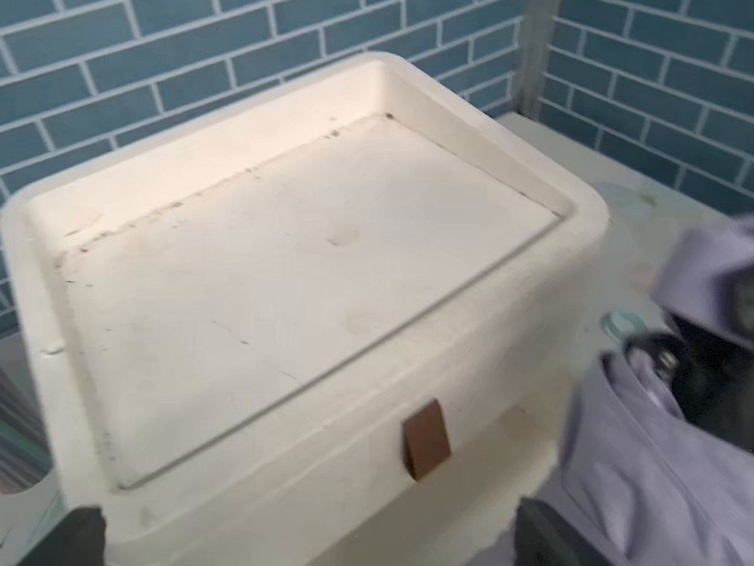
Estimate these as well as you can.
[request] Is the white box more than 10 centimetres wide, edge to edge? Reply YES or NO.
[reply] YES
